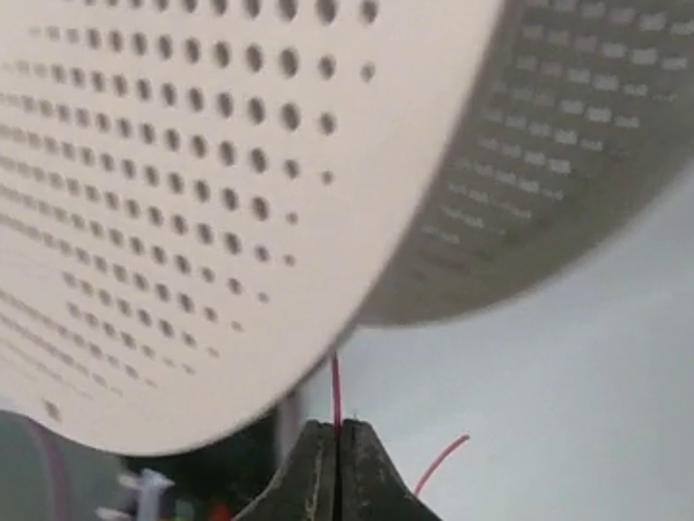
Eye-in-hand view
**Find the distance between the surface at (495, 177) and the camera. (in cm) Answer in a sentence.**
That's 13.4 centimetres.

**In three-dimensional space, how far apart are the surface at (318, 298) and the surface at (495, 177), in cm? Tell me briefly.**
approx 6.3 centimetres

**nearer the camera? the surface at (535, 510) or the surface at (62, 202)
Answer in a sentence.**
The surface at (62, 202) is in front.

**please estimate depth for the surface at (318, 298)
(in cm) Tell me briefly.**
About 7.9 centimetres.

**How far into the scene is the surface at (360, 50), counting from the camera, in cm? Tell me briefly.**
6.7 centimetres, roughly.

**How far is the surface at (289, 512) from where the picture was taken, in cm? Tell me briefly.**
Roughly 9.5 centimetres from the viewpoint.

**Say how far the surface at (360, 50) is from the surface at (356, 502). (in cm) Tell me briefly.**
Looks like 5.6 centimetres.

